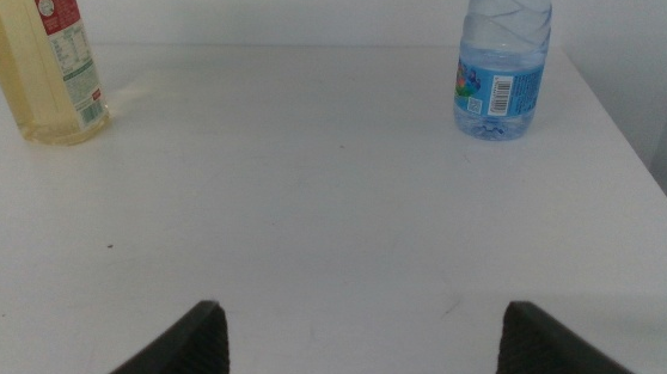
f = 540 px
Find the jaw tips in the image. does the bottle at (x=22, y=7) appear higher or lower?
The bottle at (x=22, y=7) is higher in the image.

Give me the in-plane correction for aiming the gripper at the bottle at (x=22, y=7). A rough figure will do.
To aim the arm at the bottle at (x=22, y=7), jog it 23 centimeters to the left and 6 centimeters up.

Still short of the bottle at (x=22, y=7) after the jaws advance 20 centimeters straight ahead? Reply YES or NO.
YES

